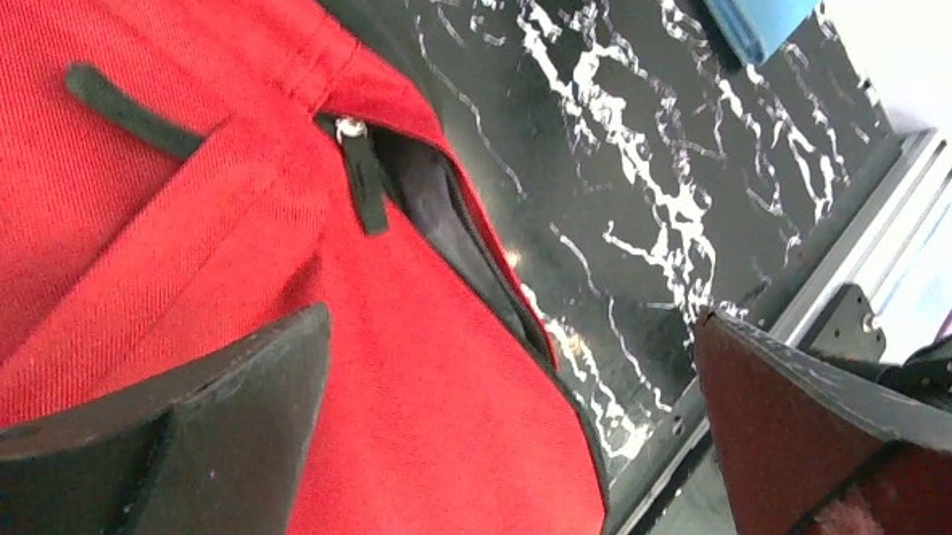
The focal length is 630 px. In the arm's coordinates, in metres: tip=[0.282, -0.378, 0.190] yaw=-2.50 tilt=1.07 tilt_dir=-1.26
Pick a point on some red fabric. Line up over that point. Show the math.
Red fabric: pixel (210, 253)
Spot straight below the gripper: (369, 318)
Error right in the image ≈ -0.058 m
Error up in the image ≈ 0.019 m
Image right, in the arm's axes = (cos(yaw), sin(yaw)) = (cos(-2.50), sin(-2.50)) = (-0.801, -0.598)
Image up, in the arm's axes = (-sin(yaw), cos(yaw)) = (0.598, -0.801)
Move = error right × image right + error up × image up = -0.058 × (-0.801, -0.598) + 0.019 × (0.598, -0.801) = (0.058, 0.019) m
New position = tip + move = (0.282, -0.378) + (0.058, 0.019) = (0.340, -0.359) m
Distance to move = √(0.058² + 0.019²) = 0.061 m
Lined up before moving (within 0.02 m)? 0.061 ≥ 0.02, so no
